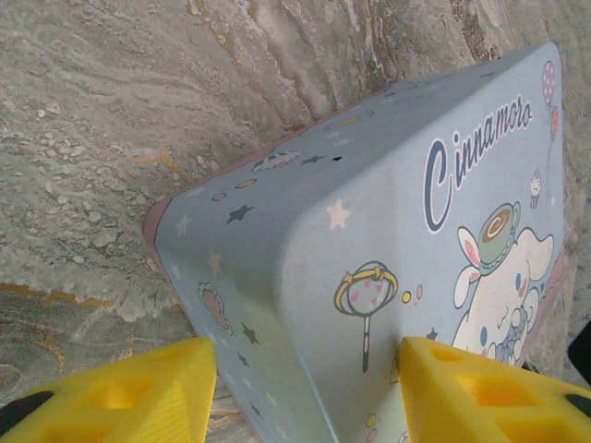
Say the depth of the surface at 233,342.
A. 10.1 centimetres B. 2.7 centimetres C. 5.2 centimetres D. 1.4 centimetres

A. 10.1 centimetres

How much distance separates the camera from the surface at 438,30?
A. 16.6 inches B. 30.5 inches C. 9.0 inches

C. 9.0 inches

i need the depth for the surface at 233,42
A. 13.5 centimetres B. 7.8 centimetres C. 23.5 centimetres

A. 13.5 centimetres

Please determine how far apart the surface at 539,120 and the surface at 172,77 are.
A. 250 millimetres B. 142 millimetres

B. 142 millimetres

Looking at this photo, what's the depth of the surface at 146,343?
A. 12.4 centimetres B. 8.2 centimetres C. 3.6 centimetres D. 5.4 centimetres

A. 12.4 centimetres

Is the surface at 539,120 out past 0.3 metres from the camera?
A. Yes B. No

B. No

